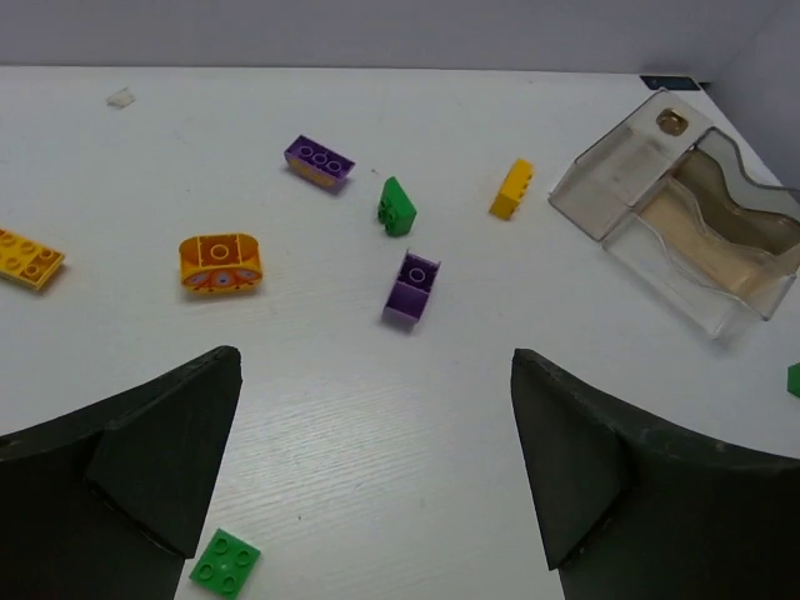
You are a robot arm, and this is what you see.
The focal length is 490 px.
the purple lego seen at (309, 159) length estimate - 6 centimeters
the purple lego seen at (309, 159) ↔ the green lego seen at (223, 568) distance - 36 centimeters
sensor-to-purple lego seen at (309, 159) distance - 49 centimeters
